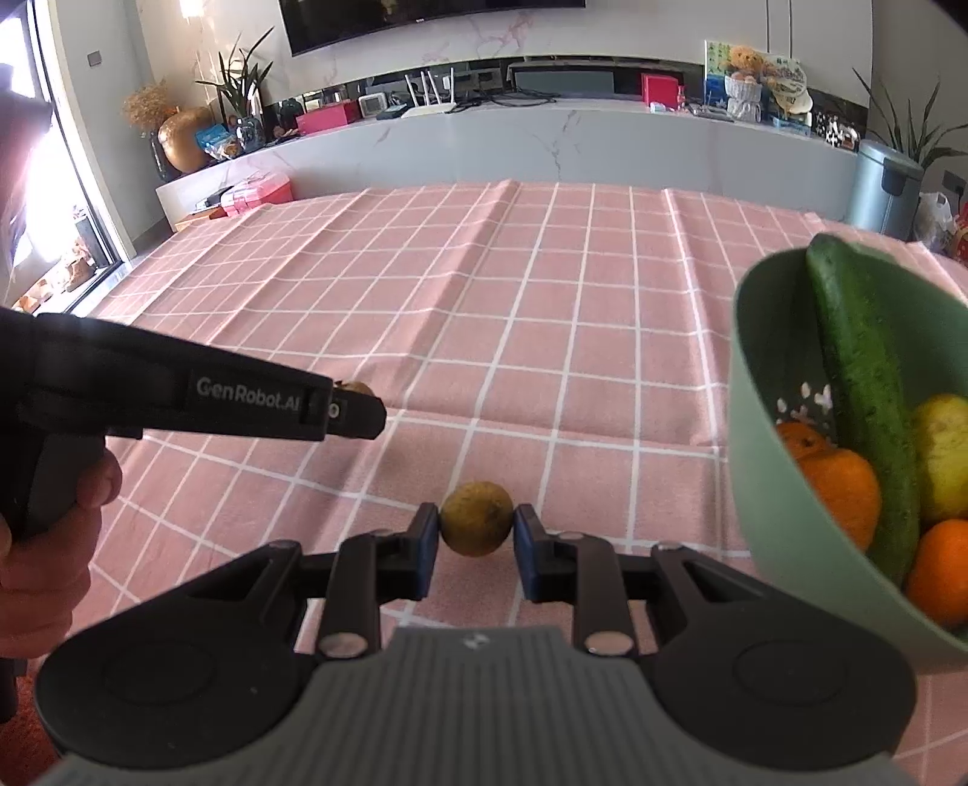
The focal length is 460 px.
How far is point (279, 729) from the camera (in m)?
0.04
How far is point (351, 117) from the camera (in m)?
1.57
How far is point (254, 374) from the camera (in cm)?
9.2
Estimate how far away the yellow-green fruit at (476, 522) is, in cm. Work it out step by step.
True size ≈ 2.3 cm
Edges: (476, 482), (476, 557)
Size in pixels = 557 - 482 = 75 px
Depth = focal length · true size / size in pixels = 460 · 2.3 / 75 = 14.1 cm
